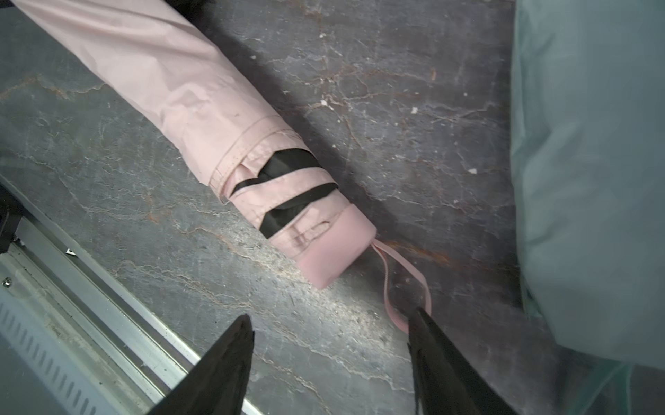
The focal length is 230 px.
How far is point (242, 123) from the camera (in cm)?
13.9
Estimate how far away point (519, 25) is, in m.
0.124
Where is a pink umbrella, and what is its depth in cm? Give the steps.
Location: (135, 42)
Edge pixels: (199, 180), (270, 106)
Span in the image = √((270 − 199)² + (180 − 106)²) = 103 px
True span ≈ 6.5 cm
Depth = focal length × true span / span in the image = 230 × 6.5 / 103 = 14.5 cm
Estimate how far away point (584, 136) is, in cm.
10.7
